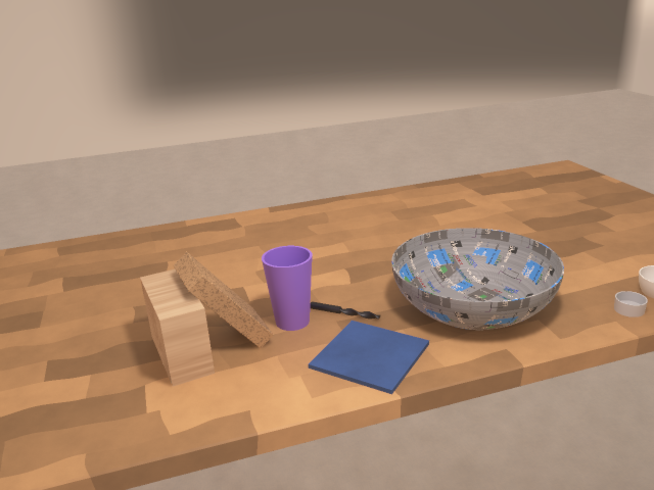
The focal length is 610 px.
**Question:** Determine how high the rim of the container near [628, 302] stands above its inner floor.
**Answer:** 13 millimetres

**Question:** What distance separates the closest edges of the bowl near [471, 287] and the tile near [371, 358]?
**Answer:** 30 millimetres

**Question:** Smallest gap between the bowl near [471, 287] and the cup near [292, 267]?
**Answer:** 108 millimetres

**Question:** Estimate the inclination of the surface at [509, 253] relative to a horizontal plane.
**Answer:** 62°

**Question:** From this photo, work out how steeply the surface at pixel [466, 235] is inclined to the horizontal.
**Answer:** 81°

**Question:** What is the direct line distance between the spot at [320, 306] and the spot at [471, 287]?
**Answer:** 223 millimetres

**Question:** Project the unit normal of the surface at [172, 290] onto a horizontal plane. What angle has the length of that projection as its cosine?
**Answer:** 90°

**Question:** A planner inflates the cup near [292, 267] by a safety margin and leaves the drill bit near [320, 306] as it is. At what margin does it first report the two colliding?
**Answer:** 13 millimetres

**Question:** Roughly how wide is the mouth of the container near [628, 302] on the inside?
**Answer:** 36 millimetres

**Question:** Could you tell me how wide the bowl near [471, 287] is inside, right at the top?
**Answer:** 218 millimetres

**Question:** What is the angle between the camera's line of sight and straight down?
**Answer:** 66°

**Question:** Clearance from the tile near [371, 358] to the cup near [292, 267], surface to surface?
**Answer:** 52 millimetres

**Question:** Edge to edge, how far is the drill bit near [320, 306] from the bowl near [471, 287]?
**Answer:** 41 millimetres

